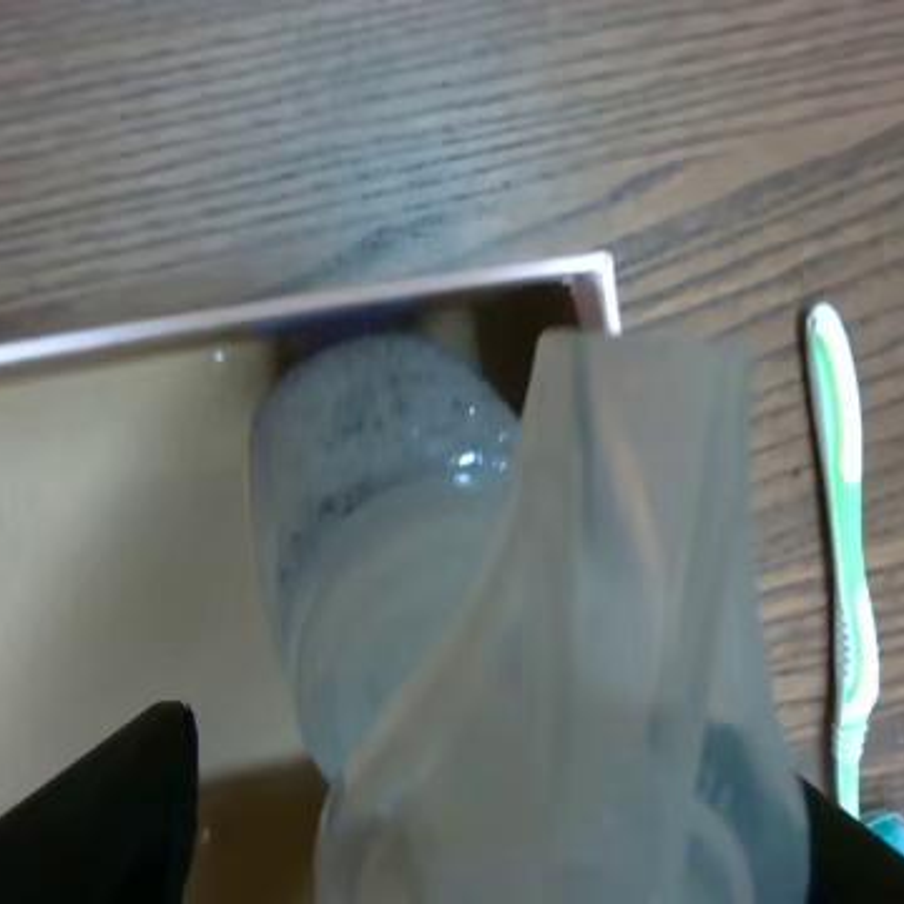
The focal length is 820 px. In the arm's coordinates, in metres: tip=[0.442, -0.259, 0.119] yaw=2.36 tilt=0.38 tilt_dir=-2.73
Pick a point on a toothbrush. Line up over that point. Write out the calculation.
Toothbrush: pixel (834, 390)
Spot straight below the gripper: (372, 534)
Gap right in the image ≈ 0.125 m
Gap up in the image ≈ 0.040 m
Image right, in the arm's axes = (cos(yaw), sin(yaw)) = (cos(2.36), sin(2.36)) = (-0.710, 0.704)
Image up, in the arm's axes = (-sin(yaw), cos(yaw)) = (-0.704, -0.710)
Move = gap right * image right + gap up * image up = 0.125 * (-0.710, 0.704) + 0.040 * (-0.704, -0.710) = (-0.117, 0.060) m
Goal = tip + move = (0.442, -0.259) + (-0.117, 0.060) = (0.325, -0.199) m
Length of the move = sqrt((-0.117)^2 + 0.060^2) = 0.131 m
Lined up before moving (within 0.02 m)? 0.131 >= 0.02, so no
